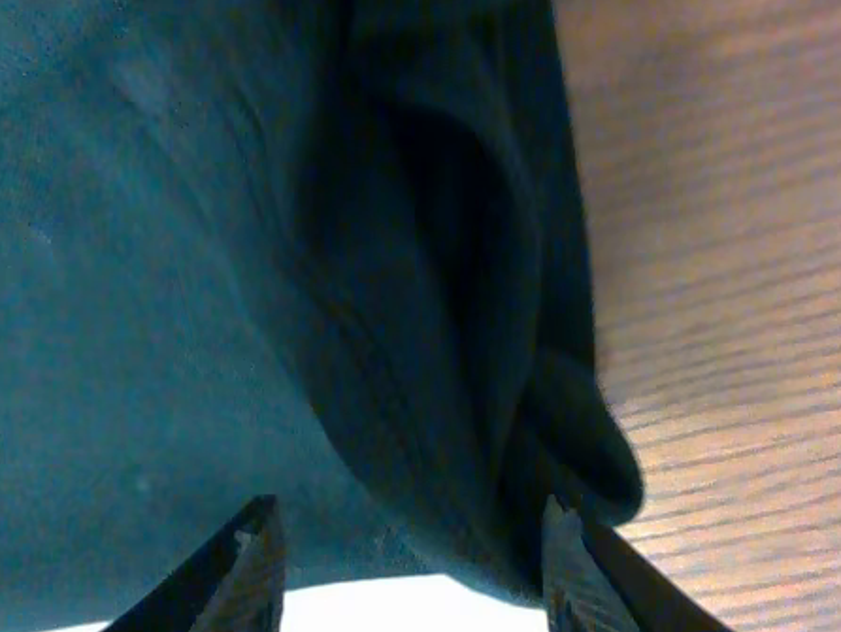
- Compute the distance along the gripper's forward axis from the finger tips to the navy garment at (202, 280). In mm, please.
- The navy garment at (202, 280) is 42 millimeters ahead.
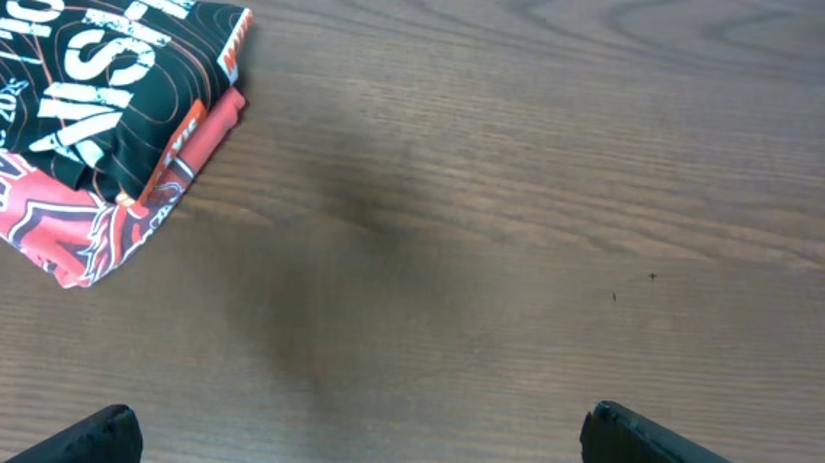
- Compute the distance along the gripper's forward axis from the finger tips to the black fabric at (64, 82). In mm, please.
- The black fabric at (64, 82) is 226 millimeters ahead.
